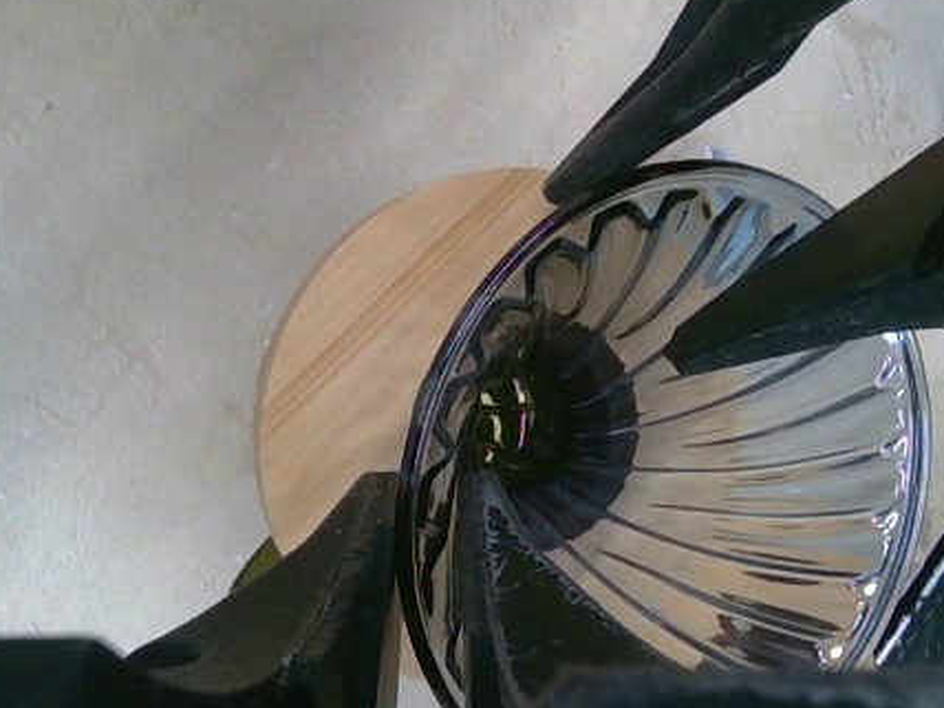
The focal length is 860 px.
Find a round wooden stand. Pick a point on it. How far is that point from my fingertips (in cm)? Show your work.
Where the fingertips would meet: at (428, 491), depth ≈ 14.8 cm
Round wooden stand: at (345, 342), depth ≈ 18.0 cm
Forward = object depth - fingertip depth = 18.0 - 14.8 = 3.2 cm
Right of the fingertips ≈ -1.9 cm
Down from the fingertips ≈ -2.6 cm
Straight-line distance = √(forward² + right² + down²) = √(3.2² + (-1.9)² + (-2.6)²) = 4.5 cm
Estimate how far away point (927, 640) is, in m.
0.38
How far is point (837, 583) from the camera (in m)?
0.17
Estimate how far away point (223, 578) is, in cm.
26.5
